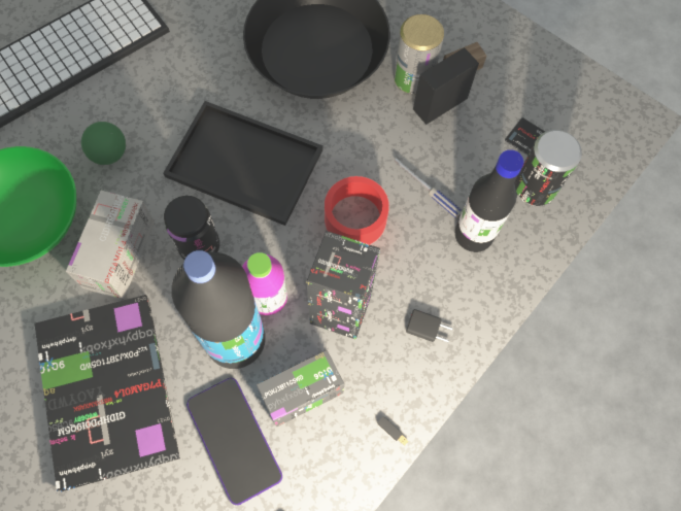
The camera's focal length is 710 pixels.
**Question:** Is the screwdriver at column 434, row 193 nearer the camera than the surface at column 353, row 262, or is it the reverse? Format: JSON
**Answer:** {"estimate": "surface at column 353, row 262"}

**Question:** What is the depth value of the box at column 445, row 86 in centimetres? Format: JSON
**Answer:** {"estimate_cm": 107.1}

**Question:** Where along the depth axis is the bowl at column 10, row 206, counting from the camera in centimetres? Format: JSON
**Answer:** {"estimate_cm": 108.3}

